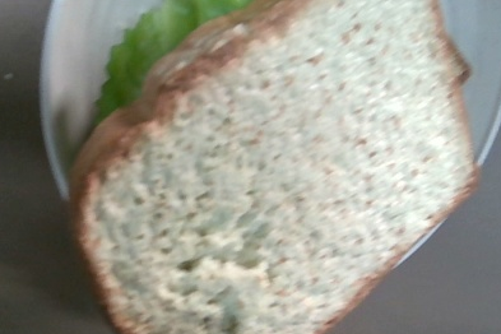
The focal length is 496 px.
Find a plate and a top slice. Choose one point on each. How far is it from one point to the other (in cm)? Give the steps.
Plate: at (85, 43), depth ~ 16.8 cm
Top slice: at (286, 170), depth ~ 14.3 cm
Offset across the image ~ 7.7 cm
Depth offset = 16.8 - 14.3 = 2.5 cm
Distance = sqrt(offset across the image**2 + depth offset**2) = sqrt(7.7**2 + 2.5**2) = 8.1 cm
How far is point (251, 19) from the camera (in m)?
0.13
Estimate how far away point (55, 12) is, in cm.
16.9
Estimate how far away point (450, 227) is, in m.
0.28
